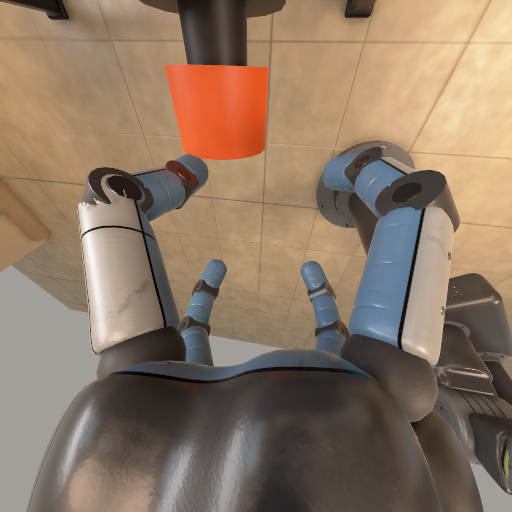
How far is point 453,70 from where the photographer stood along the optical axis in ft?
2.334

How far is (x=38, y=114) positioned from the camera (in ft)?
3.544

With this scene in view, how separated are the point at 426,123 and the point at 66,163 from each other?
6.871ft

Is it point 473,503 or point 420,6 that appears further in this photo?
point 420,6

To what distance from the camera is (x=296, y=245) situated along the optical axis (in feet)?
4.683

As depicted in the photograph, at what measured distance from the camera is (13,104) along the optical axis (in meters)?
1.065

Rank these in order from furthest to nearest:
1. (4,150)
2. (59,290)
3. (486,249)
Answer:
(59,290)
(4,150)
(486,249)

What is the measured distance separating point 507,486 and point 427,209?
1.680 feet

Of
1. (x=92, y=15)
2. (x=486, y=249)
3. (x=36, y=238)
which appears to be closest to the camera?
(x=92, y=15)

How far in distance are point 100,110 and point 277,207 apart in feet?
3.648

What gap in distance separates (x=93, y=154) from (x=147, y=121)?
1.622 ft

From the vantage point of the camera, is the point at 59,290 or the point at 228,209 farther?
the point at 59,290

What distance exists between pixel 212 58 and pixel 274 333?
8.951ft

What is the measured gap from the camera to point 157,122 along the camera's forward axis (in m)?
1.005

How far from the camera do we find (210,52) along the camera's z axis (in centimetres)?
9.7

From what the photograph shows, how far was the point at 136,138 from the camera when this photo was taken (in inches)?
42.55

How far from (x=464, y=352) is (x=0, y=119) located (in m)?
2.363

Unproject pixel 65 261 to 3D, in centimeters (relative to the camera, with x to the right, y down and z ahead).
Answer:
(-221.1, 6.4, 216.7)

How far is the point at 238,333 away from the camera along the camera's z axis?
9.039 ft

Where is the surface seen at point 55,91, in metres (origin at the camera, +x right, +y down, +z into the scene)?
(-1.057, -0.868, 0.985)

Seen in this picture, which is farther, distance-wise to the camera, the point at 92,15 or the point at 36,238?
the point at 36,238

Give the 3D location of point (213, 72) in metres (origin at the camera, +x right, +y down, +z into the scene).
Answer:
(-0.021, -0.091, 0.093)

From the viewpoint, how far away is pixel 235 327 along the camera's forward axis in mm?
2629
